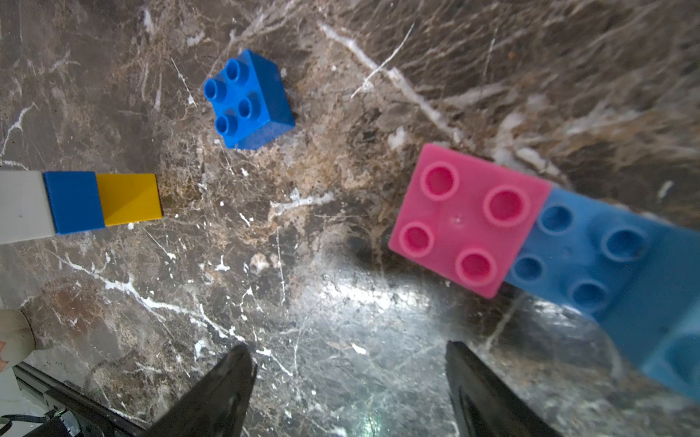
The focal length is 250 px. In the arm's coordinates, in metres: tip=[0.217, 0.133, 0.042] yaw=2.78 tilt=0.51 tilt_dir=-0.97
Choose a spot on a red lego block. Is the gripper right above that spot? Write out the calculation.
Red lego block: at (472, 204)
Where the gripper would land: (378, 310)
Error right in the picture ≈ 0.038 m
Error up in the picture ≈ 0.058 m
Picture right, in the arm's axes = (cos(yaw), sin(yaw)) = (cos(2.78), sin(2.78)) = (-0.935, 0.354)
Picture up, in the arm's axes = (-sin(yaw), cos(yaw)) = (-0.354, -0.935)
Move = error right × picture right + error up × picture up = 0.038 × (-0.935, 0.354) + 0.058 × (-0.354, -0.935) = (-0.056, -0.041) m
Goal = tip + move = (0.217, 0.133) + (-0.056, -0.041) = (0.161, 0.092) m
Length of the move = √((-0.056)² + (-0.041)²) = 0.069 m
Lined up (within 0.02 m)? 0.069 ≥ 0.02, so no
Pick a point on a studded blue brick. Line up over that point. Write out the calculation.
Studded blue brick: at (246, 96)
Where the gripper would land: (378, 310)
Error right in the picture ≈ -0.058 m
Error up in the picture ≈ 0.098 m
Picture right, in the arm's axes = (cos(yaw), sin(yaw)) = (cos(2.78), sin(2.78)) = (-0.935, 0.354)
Picture up, in the arm's axes = (-sin(yaw), cos(yaw)) = (-0.354, -0.935)
Move = error right × picture right + error up × picture up = -0.058 × (-0.935, 0.354) + 0.098 × (-0.354, -0.935) = (0.020, -0.112) m
Goal = tip + move = (0.217, 0.133) + (0.020, -0.112) = (0.237, 0.021) m
Length of the move = √(0.020² + (-0.112)²) = 0.114 m
Lined up already (within 0.02 m)? 0.114 ≥ 0.02, so no
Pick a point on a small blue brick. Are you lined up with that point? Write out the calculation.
Small blue brick: at (71, 187)
Where the gripper would land: (378, 310)
Error right in the picture ≈ -0.161 m
Error up in the picture ≈ 0.057 m
Picture right, in the arm's axes = (cos(yaw), sin(yaw)) = (cos(2.78), sin(2.78)) = (-0.935, 0.354)
Picture up, in the arm's axes = (-sin(yaw), cos(yaw)) = (-0.354, -0.935)
Move = error right × picture right + error up × picture up = -0.161 × (-0.935, 0.354) + 0.057 × (-0.354, -0.935) = (0.130, -0.110) m
Goal = tip + move = (0.217, 0.133) + (0.130, -0.110) = (0.347, 0.023) m
Length of the move = √(0.130² + (-0.110)²) = 0.170 m
Lined up (within 0.02 m)? 0.170 ≥ 0.02, so no
